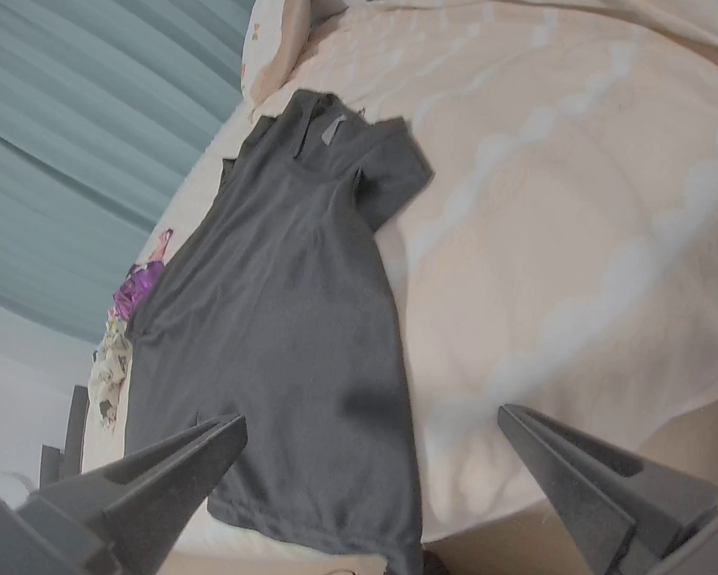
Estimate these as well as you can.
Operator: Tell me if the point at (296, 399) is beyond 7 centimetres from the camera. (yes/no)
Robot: Yes.
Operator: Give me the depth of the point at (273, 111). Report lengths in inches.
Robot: 18
